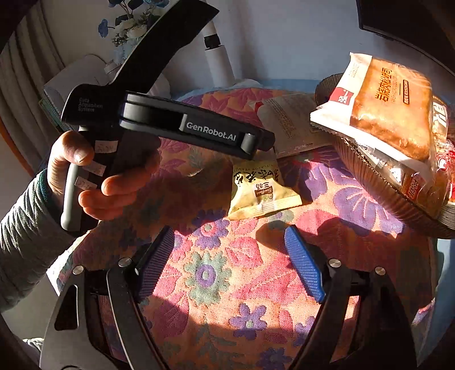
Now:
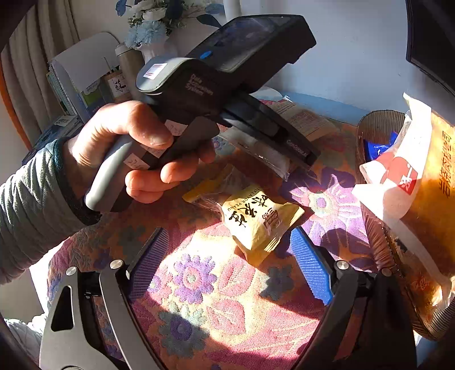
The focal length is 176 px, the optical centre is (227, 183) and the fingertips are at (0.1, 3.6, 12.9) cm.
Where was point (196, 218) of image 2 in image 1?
[204, 213]
